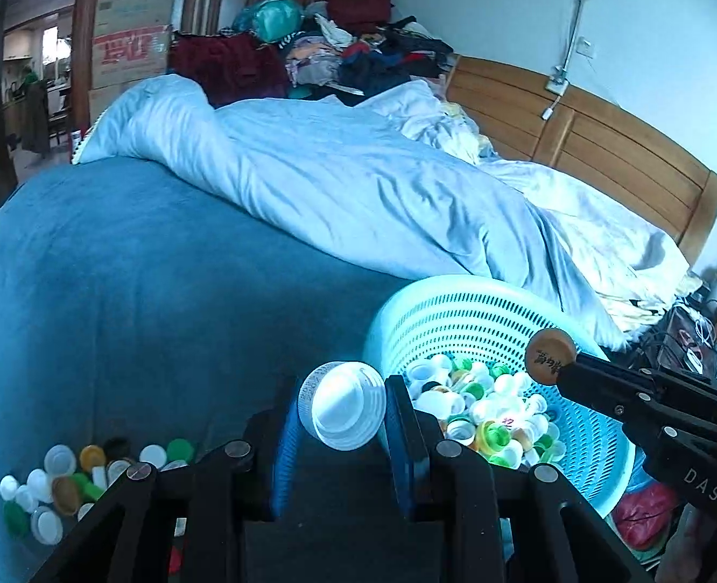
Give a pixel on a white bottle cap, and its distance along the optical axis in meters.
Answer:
(344, 404), 0.102 meters

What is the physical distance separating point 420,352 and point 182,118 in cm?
81.8

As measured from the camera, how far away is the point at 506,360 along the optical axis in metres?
0.466

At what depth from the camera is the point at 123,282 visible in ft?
1.442

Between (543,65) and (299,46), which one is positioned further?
(299,46)

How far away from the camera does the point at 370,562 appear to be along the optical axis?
0.229 metres

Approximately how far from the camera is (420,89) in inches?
50.50

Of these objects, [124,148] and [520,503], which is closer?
[520,503]

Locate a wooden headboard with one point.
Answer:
(609, 155)

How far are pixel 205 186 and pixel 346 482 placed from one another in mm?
693

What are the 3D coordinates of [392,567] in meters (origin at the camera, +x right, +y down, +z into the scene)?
(0.036, 0.256, 0.228)

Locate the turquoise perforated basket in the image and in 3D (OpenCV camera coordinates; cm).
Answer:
[447,311], at (12.3, 2.8, 44.4)

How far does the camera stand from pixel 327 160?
774mm

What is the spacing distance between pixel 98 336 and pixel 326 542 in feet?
1.276

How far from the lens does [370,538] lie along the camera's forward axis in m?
0.249

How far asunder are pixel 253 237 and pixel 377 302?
0.275 meters

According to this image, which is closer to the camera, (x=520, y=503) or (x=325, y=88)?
(x=520, y=503)

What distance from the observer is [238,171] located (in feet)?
2.080

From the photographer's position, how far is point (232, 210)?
67.8cm

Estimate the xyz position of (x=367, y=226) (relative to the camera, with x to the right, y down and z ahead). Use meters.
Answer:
(0.019, -0.128, 0.640)
